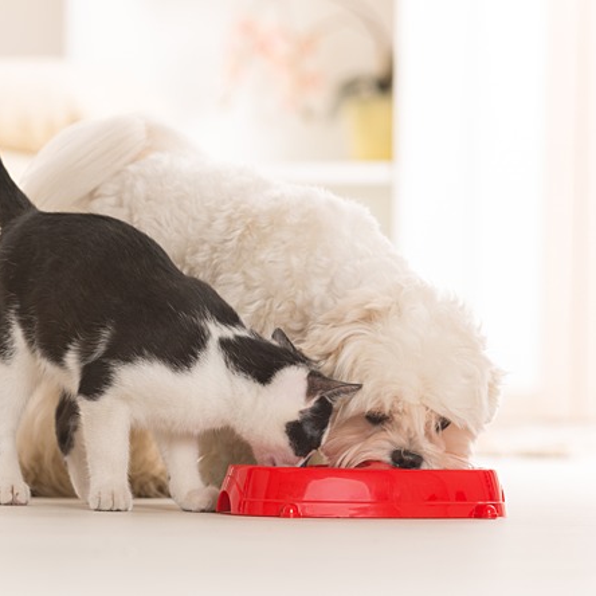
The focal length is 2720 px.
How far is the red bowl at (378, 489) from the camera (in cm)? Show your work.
Edge pixels: (221, 491), (504, 494)
Real size ≈ 19.5 cm
Size in the image = √((504 - 221)² + (494 - 491)²) = 283 px
Distance from the camera = focal length × real size / size in the image = 2720 × 19.5 / 283 = 187.4 cm
